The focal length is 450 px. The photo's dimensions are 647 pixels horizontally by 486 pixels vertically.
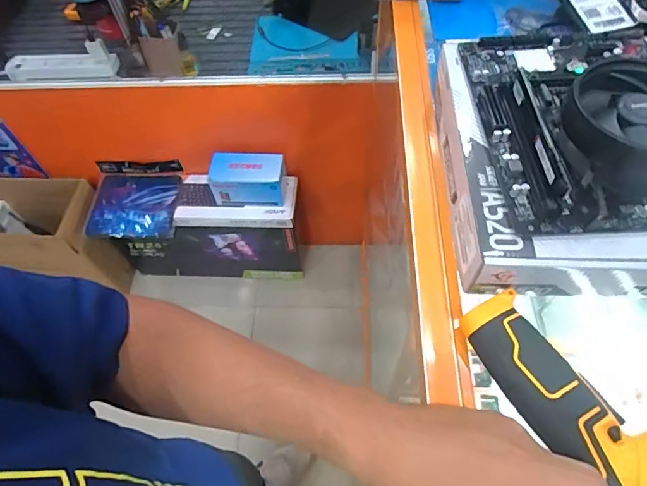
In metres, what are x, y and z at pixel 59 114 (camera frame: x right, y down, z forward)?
(-0.704, -0.347, 1.181)

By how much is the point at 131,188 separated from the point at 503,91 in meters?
1.234

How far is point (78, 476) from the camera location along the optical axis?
239 millimetres

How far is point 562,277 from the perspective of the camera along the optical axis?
0.347 meters

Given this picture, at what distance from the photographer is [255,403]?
0.310 m

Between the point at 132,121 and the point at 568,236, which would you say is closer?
the point at 568,236

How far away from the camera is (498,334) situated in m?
0.337

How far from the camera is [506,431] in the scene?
0.267 metres

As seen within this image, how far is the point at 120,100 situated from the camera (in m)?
1.133

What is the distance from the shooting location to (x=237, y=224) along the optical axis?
51.47 inches

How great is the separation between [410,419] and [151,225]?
118.5cm

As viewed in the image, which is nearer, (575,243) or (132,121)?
(575,243)

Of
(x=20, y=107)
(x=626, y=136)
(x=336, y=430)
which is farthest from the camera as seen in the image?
(x=20, y=107)

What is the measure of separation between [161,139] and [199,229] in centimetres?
28.4

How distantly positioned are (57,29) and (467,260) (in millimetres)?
1362

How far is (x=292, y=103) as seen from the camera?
46.10 inches

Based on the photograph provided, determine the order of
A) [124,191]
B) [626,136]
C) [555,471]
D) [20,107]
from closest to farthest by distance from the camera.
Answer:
[555,471] → [626,136] → [20,107] → [124,191]

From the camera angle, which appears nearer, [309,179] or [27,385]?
[27,385]

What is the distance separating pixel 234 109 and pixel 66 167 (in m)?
0.599

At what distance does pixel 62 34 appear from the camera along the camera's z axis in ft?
3.948

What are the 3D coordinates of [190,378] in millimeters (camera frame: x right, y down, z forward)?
(-94, 94, 322)

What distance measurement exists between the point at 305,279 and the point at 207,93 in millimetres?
824

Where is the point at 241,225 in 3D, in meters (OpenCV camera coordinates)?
(-0.239, -0.055, 1.309)
